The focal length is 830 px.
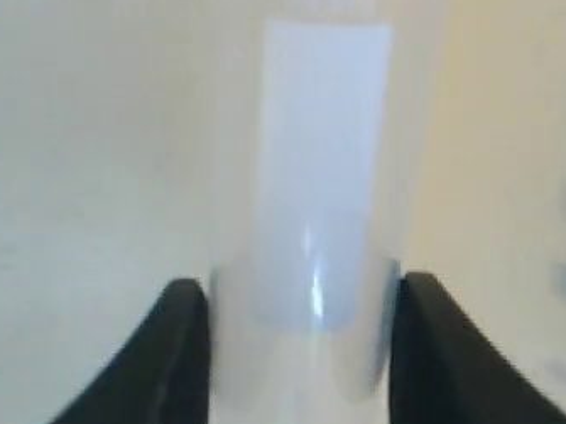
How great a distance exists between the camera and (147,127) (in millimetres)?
151

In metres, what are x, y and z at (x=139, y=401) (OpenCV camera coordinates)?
(-0.015, 0.019, 0.088)

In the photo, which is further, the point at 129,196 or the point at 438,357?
the point at 129,196

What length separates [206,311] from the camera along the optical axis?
11.2cm

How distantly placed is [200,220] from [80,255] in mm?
23

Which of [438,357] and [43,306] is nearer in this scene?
[438,357]

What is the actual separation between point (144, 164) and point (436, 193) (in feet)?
0.18

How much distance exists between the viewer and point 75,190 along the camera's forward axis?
0.15m

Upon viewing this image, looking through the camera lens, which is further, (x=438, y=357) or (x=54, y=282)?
(x=54, y=282)

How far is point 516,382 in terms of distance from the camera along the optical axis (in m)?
0.09

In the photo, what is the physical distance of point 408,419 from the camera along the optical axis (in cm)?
10.6

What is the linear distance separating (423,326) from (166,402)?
0.03 m

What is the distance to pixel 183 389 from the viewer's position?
0.10 metres

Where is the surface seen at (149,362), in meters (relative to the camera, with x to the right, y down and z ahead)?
(-0.015, 0.016, 0.095)

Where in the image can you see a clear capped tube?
(328, 135)

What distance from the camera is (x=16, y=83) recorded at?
0.449ft

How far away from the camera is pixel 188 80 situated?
0.15 meters

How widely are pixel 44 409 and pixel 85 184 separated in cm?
4.6
